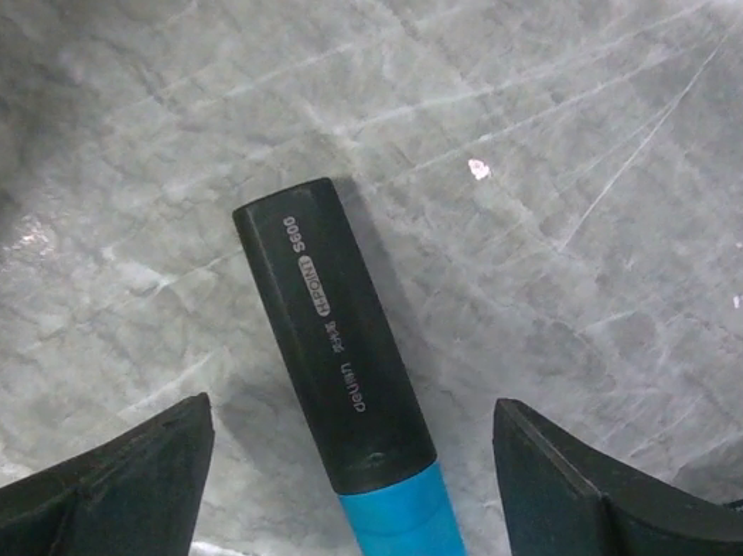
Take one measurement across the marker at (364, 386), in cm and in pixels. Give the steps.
Actual span ≈ 2.6 cm
Edge pixels: (303, 410), (405, 371)
Span in pixels = √((405 - 303)² + (410 - 371)²) = 109 px
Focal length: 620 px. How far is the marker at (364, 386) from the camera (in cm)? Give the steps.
Distance from the camera = focal length · actual span / span in pixels = 620 · 2.6 / 109 = 14.8 cm
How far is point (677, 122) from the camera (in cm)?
14.4
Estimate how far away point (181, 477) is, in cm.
12.7
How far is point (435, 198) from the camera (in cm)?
14.7
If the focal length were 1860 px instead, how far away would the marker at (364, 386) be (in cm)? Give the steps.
Distance from the camera = focal length · actual span / span in pixels = 1860 · 2.6 / 109 = 44.4 cm
